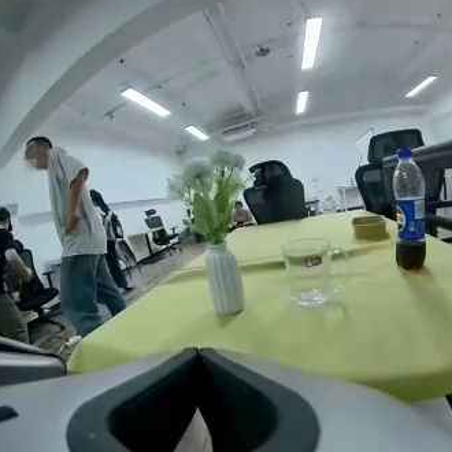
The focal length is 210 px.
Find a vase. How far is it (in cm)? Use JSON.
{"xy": [225, 281], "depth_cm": 34.1}
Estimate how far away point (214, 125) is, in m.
5.365
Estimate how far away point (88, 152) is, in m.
3.462
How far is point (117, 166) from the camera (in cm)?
410.5
